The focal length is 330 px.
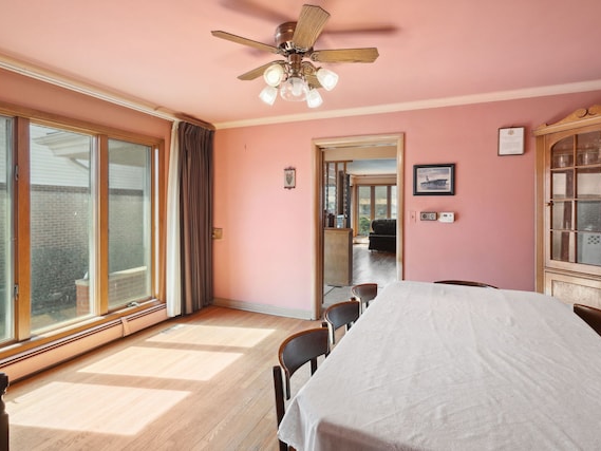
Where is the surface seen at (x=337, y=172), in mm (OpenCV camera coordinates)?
(837, -1183, 7336)

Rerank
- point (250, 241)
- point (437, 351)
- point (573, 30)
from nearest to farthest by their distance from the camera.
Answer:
point (437, 351)
point (573, 30)
point (250, 241)

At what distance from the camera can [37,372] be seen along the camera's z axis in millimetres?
2719

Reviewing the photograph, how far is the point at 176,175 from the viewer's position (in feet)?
12.8

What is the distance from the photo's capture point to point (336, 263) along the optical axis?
5.60 meters

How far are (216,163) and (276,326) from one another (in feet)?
7.58

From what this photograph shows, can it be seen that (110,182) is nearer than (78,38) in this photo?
No

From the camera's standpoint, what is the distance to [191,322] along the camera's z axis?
3.89 metres

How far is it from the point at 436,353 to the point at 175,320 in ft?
11.1

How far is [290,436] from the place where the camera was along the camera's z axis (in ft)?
3.36

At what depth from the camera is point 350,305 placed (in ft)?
6.58

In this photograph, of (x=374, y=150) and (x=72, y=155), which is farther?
(x=374, y=150)

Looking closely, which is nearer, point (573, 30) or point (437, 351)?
point (437, 351)

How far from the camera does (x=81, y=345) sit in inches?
119

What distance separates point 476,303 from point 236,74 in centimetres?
247

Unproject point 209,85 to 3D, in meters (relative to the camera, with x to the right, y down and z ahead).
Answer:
(-0.81, -1.26, 2.98)

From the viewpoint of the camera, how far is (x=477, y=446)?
2.62 feet

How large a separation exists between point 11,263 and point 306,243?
271 cm

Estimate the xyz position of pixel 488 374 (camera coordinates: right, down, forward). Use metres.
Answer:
(0.66, 0.53, 1.14)

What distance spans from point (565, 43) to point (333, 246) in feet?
13.2

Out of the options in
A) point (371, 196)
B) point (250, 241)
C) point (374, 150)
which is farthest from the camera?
point (371, 196)

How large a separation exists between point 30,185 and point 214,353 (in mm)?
2083

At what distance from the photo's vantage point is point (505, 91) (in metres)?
2.99
